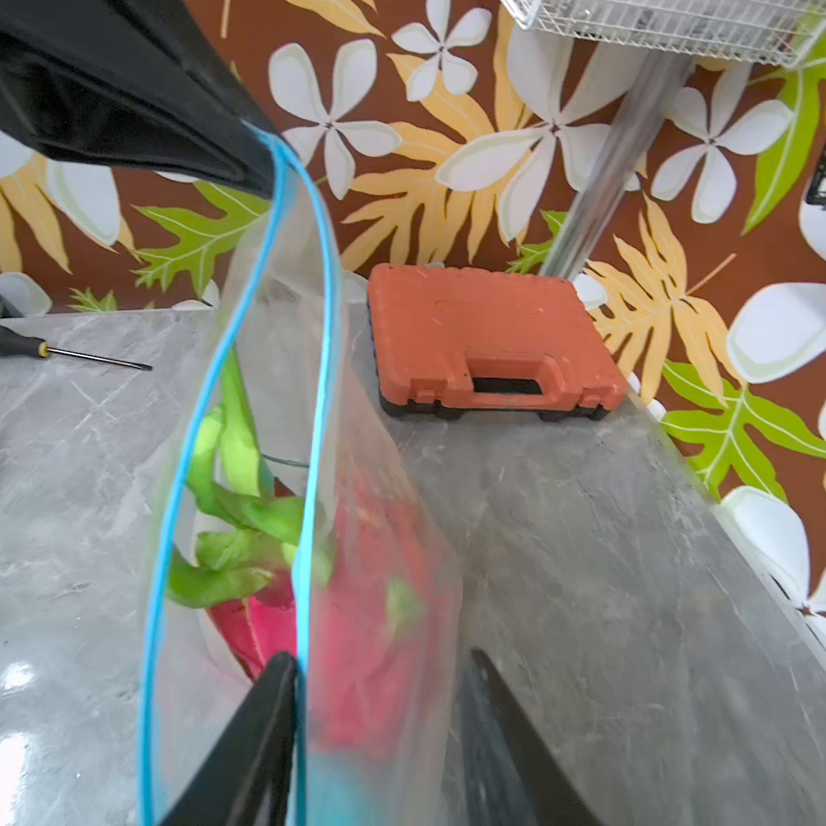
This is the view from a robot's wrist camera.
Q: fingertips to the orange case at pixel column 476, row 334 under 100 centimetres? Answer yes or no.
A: yes
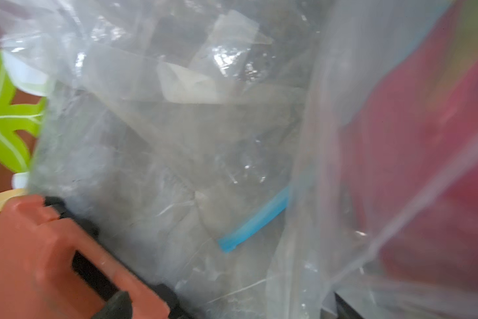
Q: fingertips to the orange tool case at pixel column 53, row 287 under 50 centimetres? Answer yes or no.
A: yes
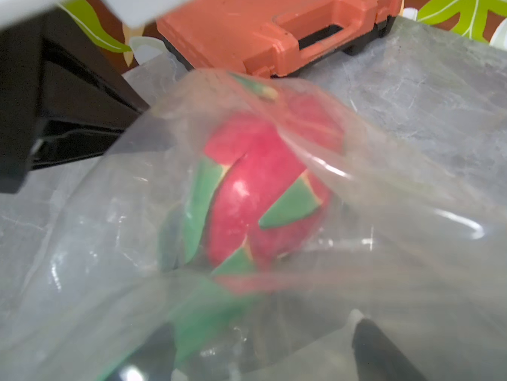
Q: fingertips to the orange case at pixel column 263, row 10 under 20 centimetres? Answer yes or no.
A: no
